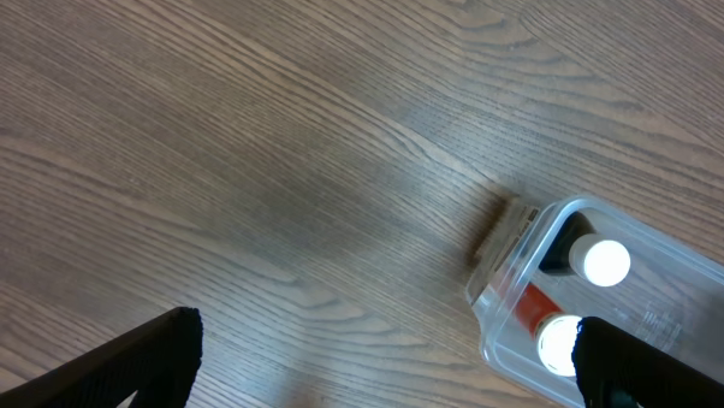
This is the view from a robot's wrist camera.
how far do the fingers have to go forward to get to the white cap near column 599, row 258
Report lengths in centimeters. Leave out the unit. 12.7
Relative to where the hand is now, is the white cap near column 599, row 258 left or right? right
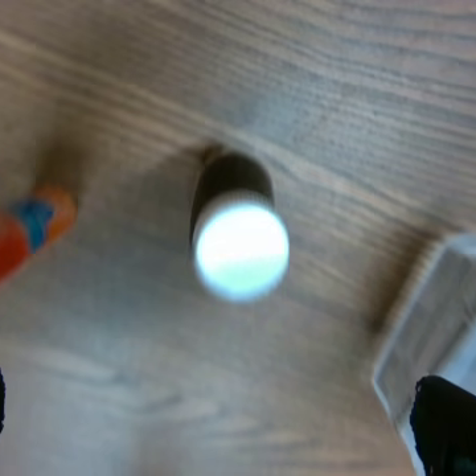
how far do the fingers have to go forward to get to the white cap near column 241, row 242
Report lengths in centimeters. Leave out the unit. 4.5
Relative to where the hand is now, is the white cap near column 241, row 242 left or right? right
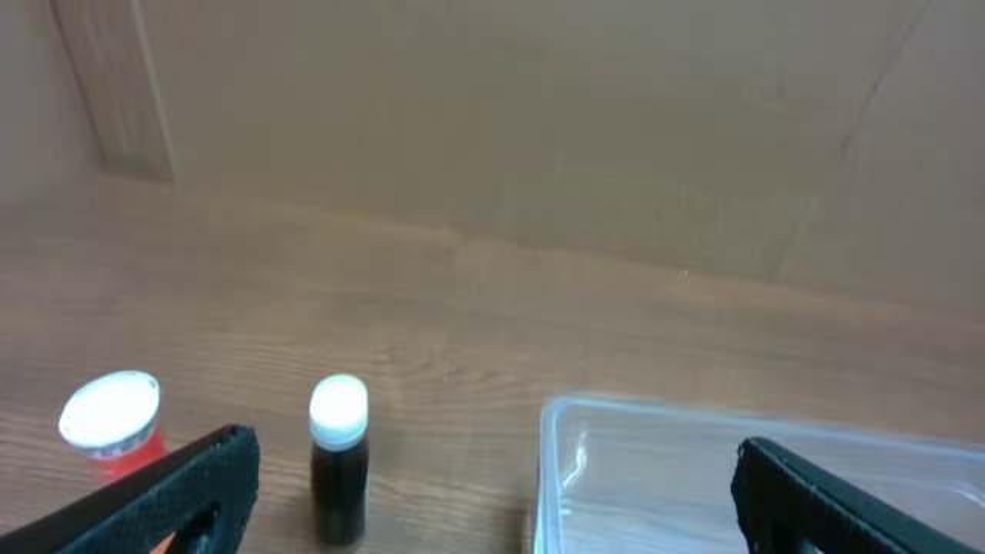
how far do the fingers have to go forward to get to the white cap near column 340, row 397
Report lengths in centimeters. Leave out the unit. 14.0
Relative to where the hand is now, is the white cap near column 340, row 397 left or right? left
